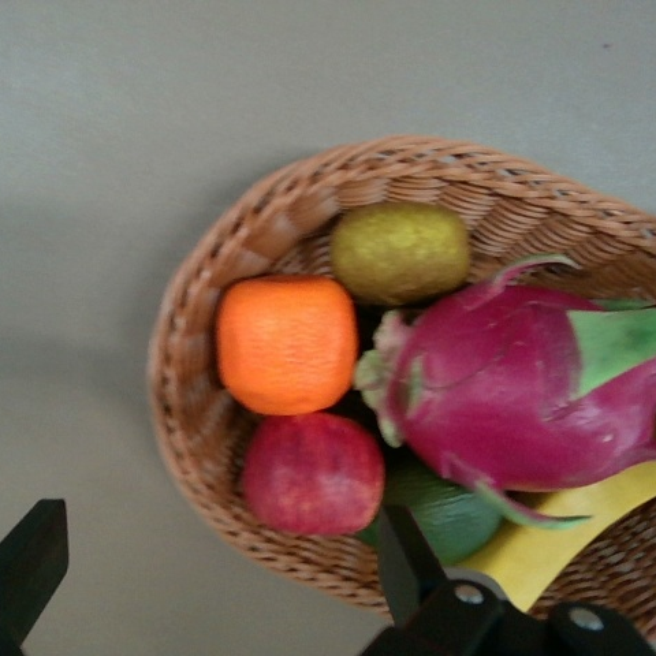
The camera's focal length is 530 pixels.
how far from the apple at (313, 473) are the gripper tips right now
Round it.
4 inches.
